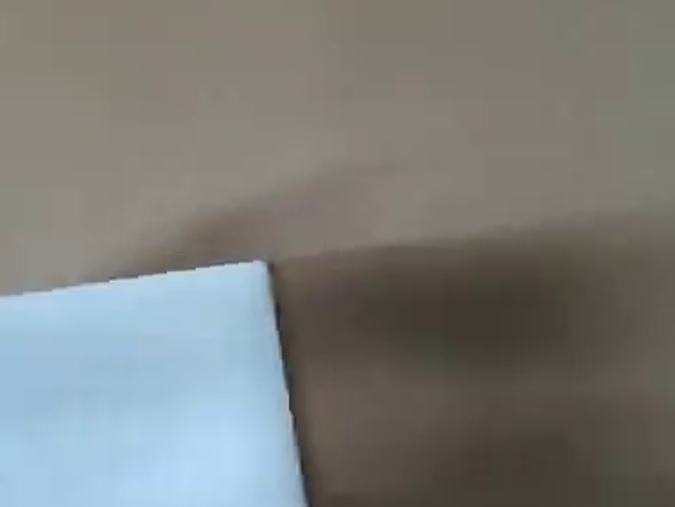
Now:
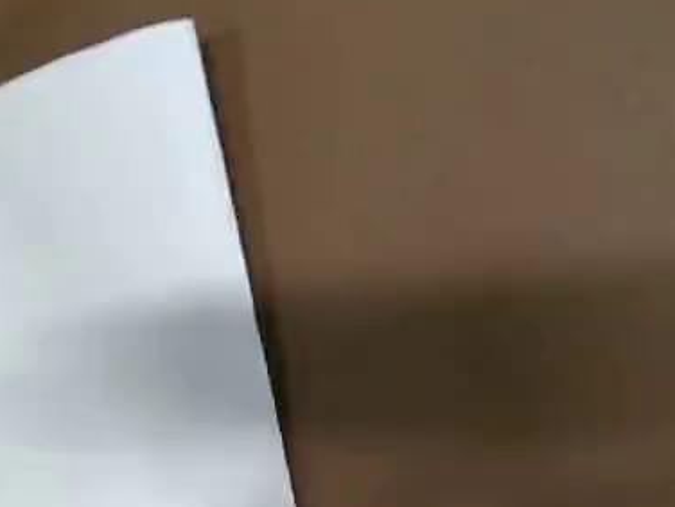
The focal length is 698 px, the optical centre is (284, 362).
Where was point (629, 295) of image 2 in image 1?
[490, 448]
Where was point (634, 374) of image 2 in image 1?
[495, 491]
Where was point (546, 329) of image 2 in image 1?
[448, 462]
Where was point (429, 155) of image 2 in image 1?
[381, 357]
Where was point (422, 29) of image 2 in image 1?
[375, 286]
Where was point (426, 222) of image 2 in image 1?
[380, 394]
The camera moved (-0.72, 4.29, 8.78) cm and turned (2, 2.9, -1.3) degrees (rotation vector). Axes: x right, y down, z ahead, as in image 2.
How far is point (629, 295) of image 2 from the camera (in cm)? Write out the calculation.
In image 1: (490, 448)
Lens distortion: small
With the camera's turn undone = (490, 448) rotated by (-2, -2.9, 1.3) degrees = (451, 476)
Shift in y = 476 - 295 = 181 px
Pixels from centre = 476 - 362 = 114 px
Depth = (focal length × move down - pixels from centre × move ahead) / shift = (698 × 4.29 - 114 × 8.78) / 181 = (2994.42 - 1000.92) / 181 = 1993.5 / 181 = 11.0 cm
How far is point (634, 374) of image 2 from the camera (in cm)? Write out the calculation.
In image 1: (495, 491)
Lens distortion: small
With the camera's turn undone = (495, 491) rotated by (-2, -2.9, 1.3) degrees = (455, 519)
Shift in x = 455 - 634 = -179 px
Pixels from centre = 455 - 284 = 171 px
Depth = (focal length × move right - pixels from centre × move ahead) / shift = (698 × (-0.72) - 171 × 8.78) / (-179) = (-502.56 - 1501.38) / (-179) = -2003.94 / (-179) = 11.2 cm
